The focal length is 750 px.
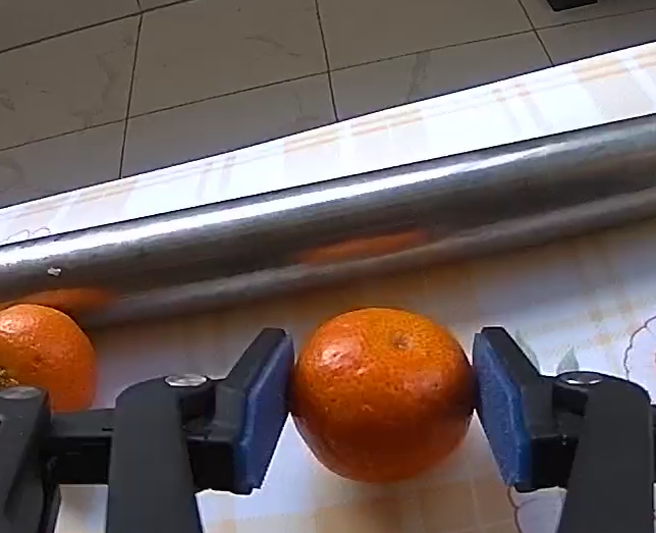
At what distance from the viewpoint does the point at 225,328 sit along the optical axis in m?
0.20

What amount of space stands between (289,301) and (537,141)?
0.257 ft

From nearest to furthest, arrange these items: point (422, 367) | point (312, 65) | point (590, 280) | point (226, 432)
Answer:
1. point (226, 432)
2. point (422, 367)
3. point (590, 280)
4. point (312, 65)

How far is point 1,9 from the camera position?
3.862ft

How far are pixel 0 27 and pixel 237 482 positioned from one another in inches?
51.79

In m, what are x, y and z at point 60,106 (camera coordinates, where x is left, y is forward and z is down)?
(0.419, 1.117, -0.238)

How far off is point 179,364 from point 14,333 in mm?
45

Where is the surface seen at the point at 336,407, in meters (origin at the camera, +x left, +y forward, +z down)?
(-0.001, 0.130, 0.024)

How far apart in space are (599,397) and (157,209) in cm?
18.6

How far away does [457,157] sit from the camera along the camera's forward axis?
0.642 feet

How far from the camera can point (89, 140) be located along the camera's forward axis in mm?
1056

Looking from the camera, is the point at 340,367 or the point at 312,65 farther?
the point at 312,65

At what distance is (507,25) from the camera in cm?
102.3

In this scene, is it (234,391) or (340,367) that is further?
(340,367)

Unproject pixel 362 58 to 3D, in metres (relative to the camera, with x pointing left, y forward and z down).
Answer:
(-0.047, 1.043, -0.291)

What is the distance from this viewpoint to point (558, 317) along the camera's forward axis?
0.610 feet

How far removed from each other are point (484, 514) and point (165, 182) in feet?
0.52

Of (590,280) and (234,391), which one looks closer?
(234,391)

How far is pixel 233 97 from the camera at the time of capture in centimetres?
104.6

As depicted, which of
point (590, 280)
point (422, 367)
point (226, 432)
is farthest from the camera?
point (590, 280)

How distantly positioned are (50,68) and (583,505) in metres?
1.26

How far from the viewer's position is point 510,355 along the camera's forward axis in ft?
0.39

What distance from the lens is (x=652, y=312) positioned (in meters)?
0.18
